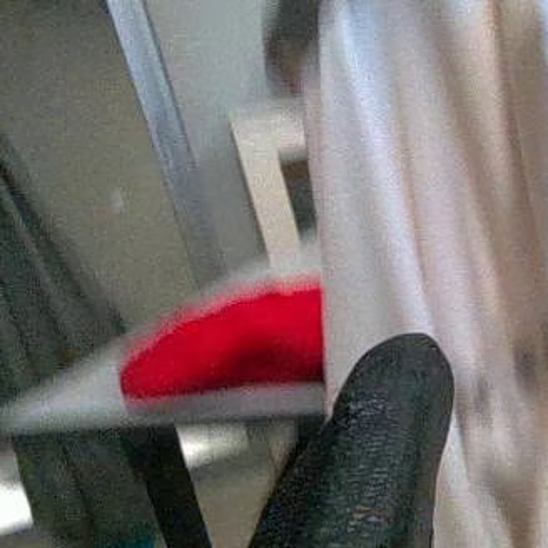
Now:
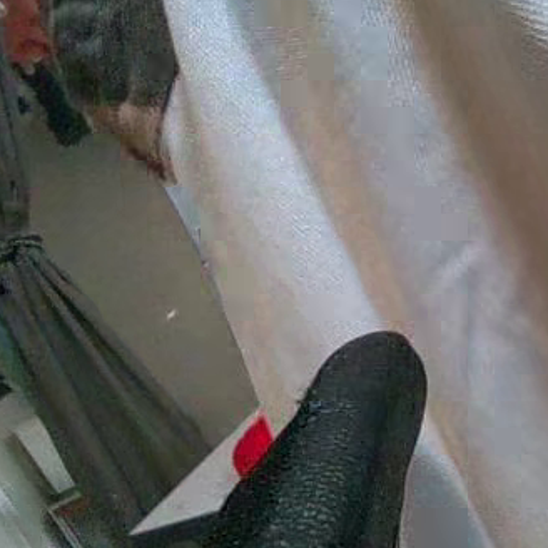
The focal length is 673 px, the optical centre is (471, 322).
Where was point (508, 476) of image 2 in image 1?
hidden
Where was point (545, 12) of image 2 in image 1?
moved
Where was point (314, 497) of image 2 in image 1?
on the gripper
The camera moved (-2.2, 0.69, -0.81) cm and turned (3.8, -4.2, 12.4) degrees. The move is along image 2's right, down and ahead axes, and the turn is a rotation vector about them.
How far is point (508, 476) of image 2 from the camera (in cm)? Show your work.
In image 1: hidden, so can't triangulate
Depth ~ 13.1 cm
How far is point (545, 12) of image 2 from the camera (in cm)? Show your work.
In image 1: it moved, so can't triangulate
Depth ~ 7.4 cm
